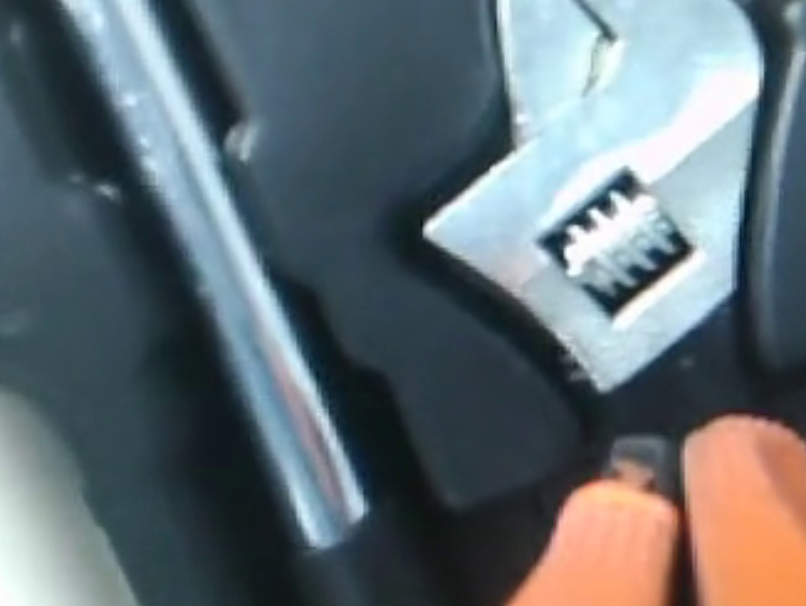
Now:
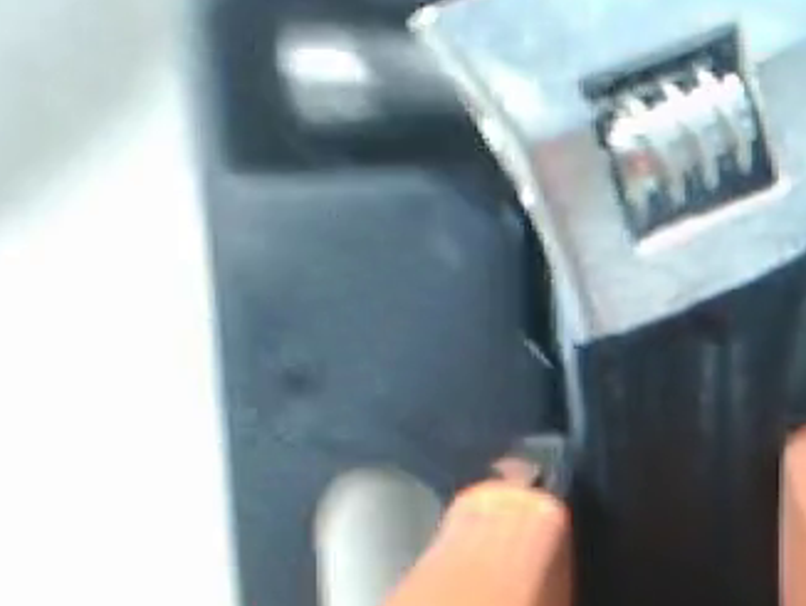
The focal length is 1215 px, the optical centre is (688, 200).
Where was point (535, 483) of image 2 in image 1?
on the gripper
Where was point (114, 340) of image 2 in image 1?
out of view
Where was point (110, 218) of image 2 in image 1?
out of view
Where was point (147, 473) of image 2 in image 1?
out of view
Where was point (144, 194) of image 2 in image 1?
out of view
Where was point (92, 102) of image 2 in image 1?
out of view
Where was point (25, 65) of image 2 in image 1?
out of view
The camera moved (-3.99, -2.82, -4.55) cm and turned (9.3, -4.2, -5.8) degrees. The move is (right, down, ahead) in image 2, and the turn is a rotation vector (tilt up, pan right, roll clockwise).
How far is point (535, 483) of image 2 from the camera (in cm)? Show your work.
In image 1: it moves with the camera, so can't triangulate
Depth ≈ 10.2 cm
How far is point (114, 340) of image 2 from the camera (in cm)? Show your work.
In image 1: out of view, so can't triangulate
Depth ≈ 22.3 cm
